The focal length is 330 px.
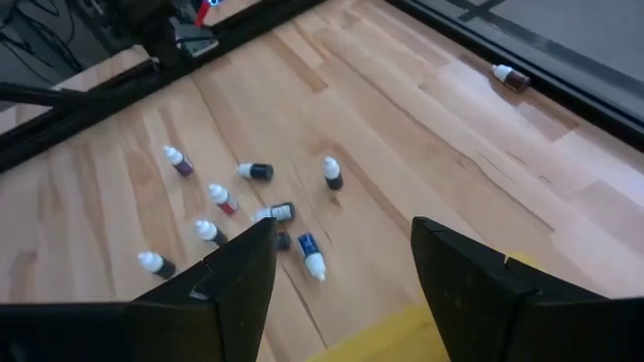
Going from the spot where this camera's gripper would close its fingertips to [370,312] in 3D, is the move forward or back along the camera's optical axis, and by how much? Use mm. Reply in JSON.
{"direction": "forward", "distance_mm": 185}

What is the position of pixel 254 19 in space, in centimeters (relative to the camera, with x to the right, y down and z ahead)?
(-11.8, -28.4, 58.3)

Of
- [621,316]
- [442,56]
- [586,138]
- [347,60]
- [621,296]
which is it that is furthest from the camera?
[347,60]

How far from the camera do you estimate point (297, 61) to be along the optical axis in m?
0.518

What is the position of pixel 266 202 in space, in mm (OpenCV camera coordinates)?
(-63, 29, 383)

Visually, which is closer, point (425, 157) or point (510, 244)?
point (510, 244)

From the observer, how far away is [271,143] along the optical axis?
1.418ft

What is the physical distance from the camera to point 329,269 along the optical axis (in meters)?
0.323

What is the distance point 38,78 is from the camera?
4.646 feet

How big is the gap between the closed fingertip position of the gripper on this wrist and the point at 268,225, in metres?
0.029

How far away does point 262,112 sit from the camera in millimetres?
469

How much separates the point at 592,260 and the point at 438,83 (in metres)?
0.258

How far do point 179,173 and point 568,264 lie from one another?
43.5 centimetres

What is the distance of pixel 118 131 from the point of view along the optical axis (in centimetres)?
51.8

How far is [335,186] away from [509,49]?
0.289 m

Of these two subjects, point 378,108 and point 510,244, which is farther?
point 378,108

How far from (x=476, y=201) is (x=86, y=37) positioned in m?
2.399

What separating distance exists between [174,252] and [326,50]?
366mm

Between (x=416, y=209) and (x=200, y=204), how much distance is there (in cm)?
25.4

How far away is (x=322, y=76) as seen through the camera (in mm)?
483

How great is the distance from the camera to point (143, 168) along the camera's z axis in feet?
1.505

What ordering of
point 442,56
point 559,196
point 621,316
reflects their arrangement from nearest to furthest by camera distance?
point 621,316, point 559,196, point 442,56

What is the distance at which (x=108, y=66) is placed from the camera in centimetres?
63.0

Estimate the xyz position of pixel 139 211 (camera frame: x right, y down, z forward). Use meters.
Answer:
(-0.231, 0.043, 0.416)

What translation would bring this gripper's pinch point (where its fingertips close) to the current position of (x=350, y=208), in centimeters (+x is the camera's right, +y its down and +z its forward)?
(2.2, 1.4, 24.6)

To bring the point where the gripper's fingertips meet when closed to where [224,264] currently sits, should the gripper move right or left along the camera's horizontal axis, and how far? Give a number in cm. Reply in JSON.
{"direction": "left", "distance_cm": 3.1}

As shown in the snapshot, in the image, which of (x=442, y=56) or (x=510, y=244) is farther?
(x=442, y=56)
